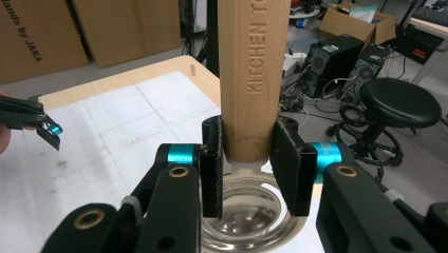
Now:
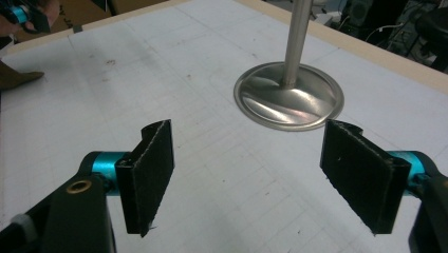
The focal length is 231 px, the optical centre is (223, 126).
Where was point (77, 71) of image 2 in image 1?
[25, 175]
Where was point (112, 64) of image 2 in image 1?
[63, 168]
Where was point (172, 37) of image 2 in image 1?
[128, 132]
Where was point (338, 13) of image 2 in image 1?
[303, 54]
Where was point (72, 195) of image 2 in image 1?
on the gripper
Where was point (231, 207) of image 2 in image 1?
out of view
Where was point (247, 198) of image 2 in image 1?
out of view
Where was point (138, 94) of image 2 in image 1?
hidden
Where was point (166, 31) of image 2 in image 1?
[123, 122]
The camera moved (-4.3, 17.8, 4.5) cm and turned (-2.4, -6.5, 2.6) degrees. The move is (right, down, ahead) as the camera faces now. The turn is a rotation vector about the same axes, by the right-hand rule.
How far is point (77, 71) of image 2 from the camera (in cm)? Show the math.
Match in image 1: (25, 175)
Lens distortion: small
Corrected for the turn = (25, 175) rotated by (2.4, 6.5, -2.6) degrees = (70, 169)
Disparity in y = 169 - 71 = 98 px
Pixels from centre = 169 - 126 = 43 px
Depth = (focal length * move down - pixels from centre * move ahead) / disparity = (231 * 17.8 - 43 * 4.5) / 98 = (4111.8 - 193.5) / 98 = 3918.3 / 98 = 40.0 cm
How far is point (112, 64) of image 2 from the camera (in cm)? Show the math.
Match in image 1: (63, 168)
Lens distortion: small
Corrected for the turn = (63, 168) rotated by (2.4, 6.5, -2.6) degrees = (102, 162)
Disparity in y = 162 - 64 = 98 px
Pixels from centre = 162 - 126 = 36 px
Depth = (focal length * move down - pixels from centre * move ahead) / disparity = (231 * 17.8 - 36 * 4.5) / 98 = (4111.8 - 162) / 98 = 3949.8 / 98 = 40.3 cm
